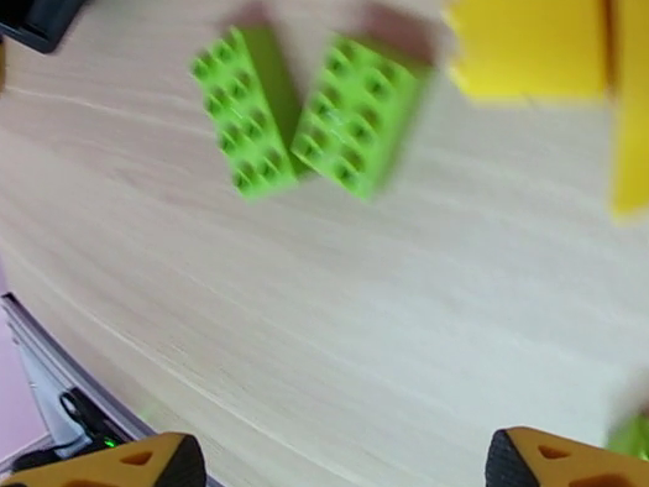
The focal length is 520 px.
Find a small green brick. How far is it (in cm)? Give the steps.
Position in the image: (364, 100)
Edge pixels: (330, 178), (387, 47)
Size in the image = sqrt((387 - 330)^2 + (178 - 47)^2) = 143 px
Actual size: about 4.8 cm
Depth = focal length * actual size / size in the image = 520 * 4.8 / 143 = 17.5 cm
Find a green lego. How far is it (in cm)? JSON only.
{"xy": [642, 436], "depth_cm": 14.1}
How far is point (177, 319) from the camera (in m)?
0.305
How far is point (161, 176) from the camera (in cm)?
27.1
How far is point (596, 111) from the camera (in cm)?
14.0
